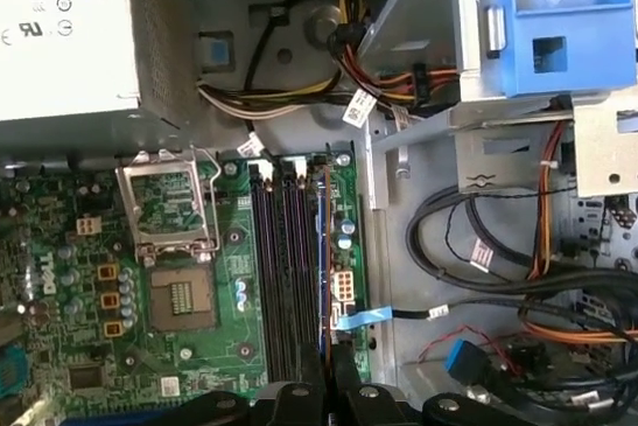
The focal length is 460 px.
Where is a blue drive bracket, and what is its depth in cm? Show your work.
Pixel: (558, 0)
Edges: (487, 14), (632, 4)
Size in pixels = sqrt((632 - 487)**2 + (14 - 4)**2) = 145 px
Physical size ~ 4.3 cm
Distance = focal length * physical size / size in pixels = 460 * 4.3 / 145 = 13.6 cm
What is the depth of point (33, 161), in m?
0.290
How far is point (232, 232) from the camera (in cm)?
29.6
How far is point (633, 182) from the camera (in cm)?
15.5
